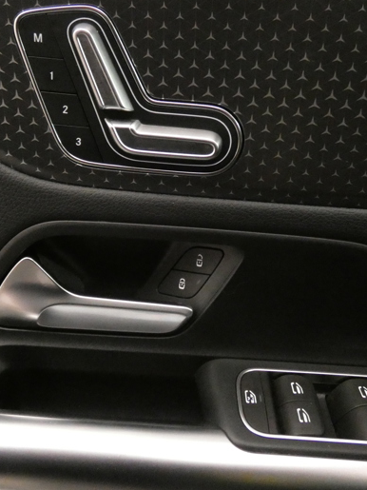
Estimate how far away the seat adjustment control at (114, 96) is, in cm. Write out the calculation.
Edges: (17, 16), (217, 173)
Physical span ≈ 13.4 cm
Span in pixels = √((217 − 17)² + (173 − 16)²) = 254 px
Focal length ≈ 440 px
Distance = focal length × physical span ÷ span in pixels = 440 × 13.4 ÷ 254 = 23.2 cm
